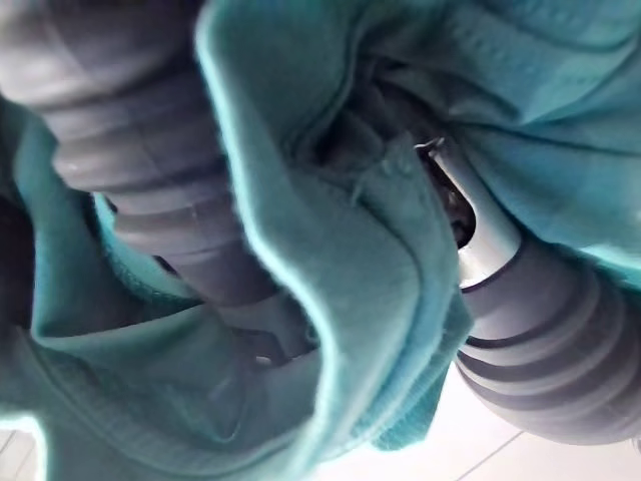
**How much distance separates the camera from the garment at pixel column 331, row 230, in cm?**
4.8

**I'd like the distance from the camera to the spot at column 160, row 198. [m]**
0.053

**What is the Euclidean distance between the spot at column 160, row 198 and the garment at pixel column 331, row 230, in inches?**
1.2

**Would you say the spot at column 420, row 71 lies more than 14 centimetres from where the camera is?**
no

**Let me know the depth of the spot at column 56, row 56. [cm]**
3.7

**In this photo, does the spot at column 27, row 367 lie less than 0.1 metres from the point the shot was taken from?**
yes

